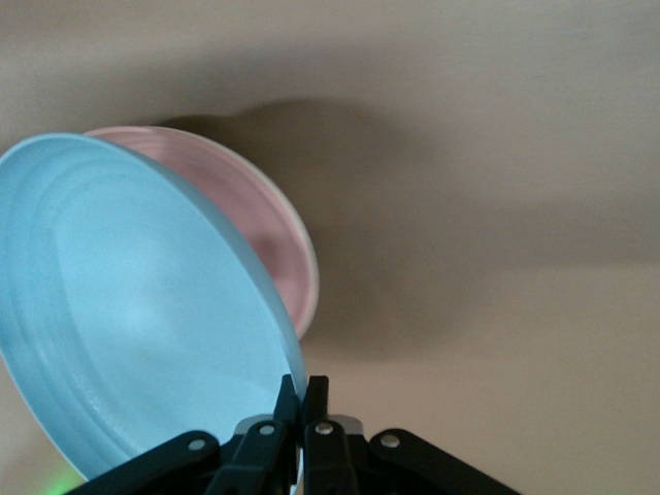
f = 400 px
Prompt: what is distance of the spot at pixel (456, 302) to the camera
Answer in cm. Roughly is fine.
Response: About 29 centimetres from the camera.

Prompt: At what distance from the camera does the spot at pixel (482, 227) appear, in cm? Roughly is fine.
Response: I'd say 26 centimetres.

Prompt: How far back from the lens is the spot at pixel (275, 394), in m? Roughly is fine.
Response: Maybe 0.18 metres.

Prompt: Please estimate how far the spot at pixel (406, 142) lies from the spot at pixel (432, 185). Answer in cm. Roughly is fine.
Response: About 3 centimetres, straight-line.

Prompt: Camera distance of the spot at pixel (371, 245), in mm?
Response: I'd say 285 millimetres.

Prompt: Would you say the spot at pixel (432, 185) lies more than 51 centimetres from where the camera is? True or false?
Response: False

